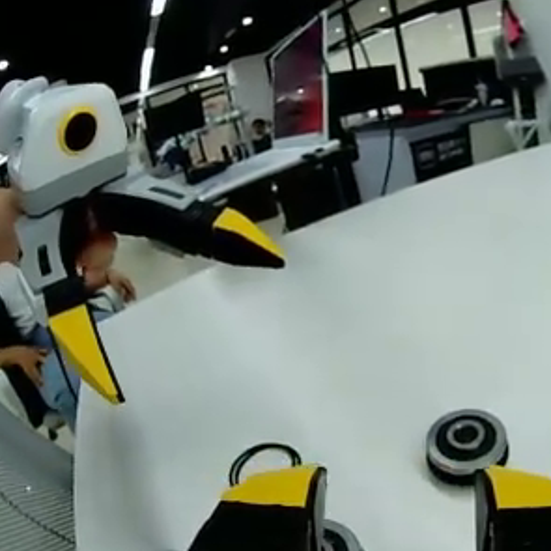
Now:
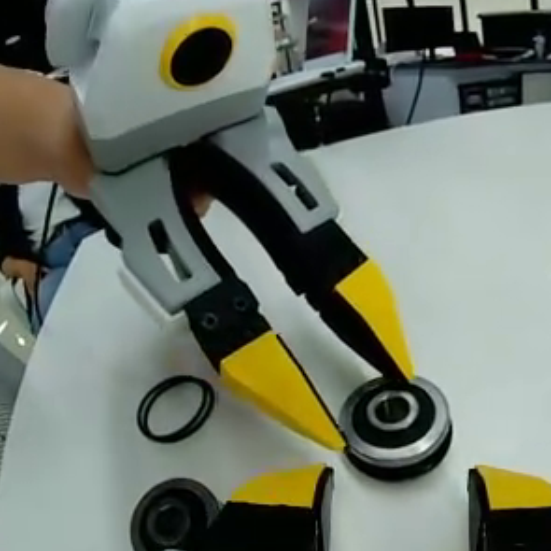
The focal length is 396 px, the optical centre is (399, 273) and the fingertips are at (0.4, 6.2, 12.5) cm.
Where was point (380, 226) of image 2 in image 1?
[367, 293]
